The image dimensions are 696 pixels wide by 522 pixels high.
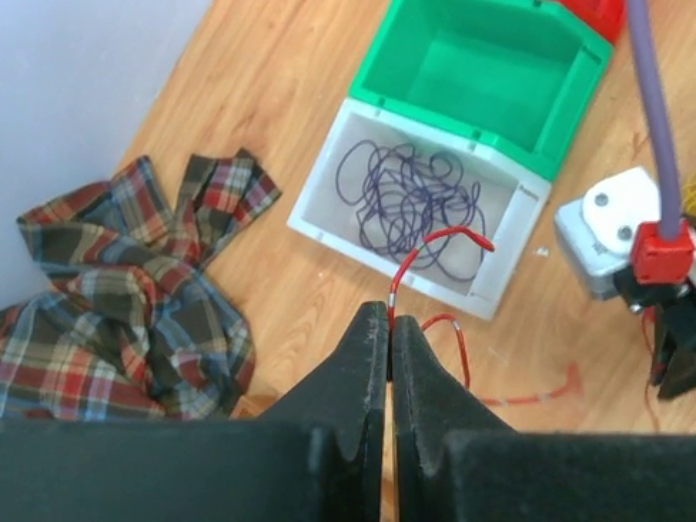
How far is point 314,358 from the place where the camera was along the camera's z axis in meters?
0.581

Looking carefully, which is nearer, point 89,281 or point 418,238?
point 418,238

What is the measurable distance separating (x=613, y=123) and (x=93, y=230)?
53.8 centimetres

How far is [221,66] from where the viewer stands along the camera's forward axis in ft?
2.269

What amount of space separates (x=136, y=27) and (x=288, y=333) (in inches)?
14.42

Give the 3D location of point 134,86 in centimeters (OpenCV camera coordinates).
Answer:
(-23.8, -19.6, 70.2)

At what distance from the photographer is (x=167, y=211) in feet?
2.227

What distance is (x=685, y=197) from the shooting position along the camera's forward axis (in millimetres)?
459

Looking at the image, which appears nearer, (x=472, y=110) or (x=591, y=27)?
(x=591, y=27)

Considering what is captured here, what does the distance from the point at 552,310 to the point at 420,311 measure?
11.4 centimetres

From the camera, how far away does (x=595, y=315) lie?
0.476m

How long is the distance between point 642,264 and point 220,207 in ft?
1.565

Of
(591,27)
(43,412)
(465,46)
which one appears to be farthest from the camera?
(43,412)

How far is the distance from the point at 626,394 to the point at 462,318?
14.2 centimetres

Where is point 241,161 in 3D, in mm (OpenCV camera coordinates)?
(-108, -102, 638)

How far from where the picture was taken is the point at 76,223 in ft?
2.289

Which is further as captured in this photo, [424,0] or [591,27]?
[424,0]

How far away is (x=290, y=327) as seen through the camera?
0.598 meters

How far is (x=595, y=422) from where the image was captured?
46.4cm

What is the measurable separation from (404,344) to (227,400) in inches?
20.02

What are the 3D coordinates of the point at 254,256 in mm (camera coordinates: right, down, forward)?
(-93, -5, 630)

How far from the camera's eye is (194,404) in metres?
0.596

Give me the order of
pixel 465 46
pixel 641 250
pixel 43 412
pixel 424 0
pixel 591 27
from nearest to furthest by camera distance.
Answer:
pixel 641 250 < pixel 591 27 < pixel 424 0 < pixel 465 46 < pixel 43 412
